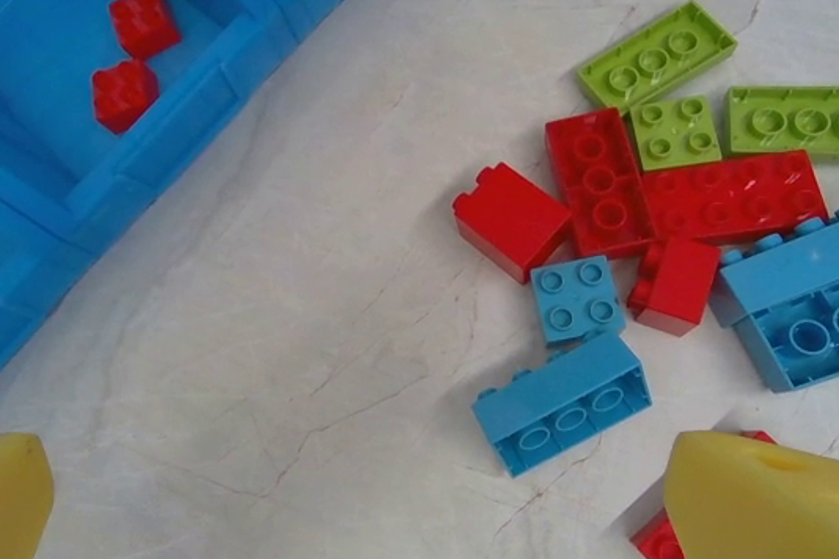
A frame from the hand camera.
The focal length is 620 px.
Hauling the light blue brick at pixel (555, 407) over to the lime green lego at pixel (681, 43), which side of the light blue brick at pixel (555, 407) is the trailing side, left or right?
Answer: left
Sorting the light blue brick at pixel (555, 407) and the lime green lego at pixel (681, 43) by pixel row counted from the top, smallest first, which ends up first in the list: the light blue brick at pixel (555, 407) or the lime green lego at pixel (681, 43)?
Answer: the lime green lego
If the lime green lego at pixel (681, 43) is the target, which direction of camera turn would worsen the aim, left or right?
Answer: left
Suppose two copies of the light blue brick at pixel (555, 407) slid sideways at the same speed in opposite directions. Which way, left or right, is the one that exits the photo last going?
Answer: left
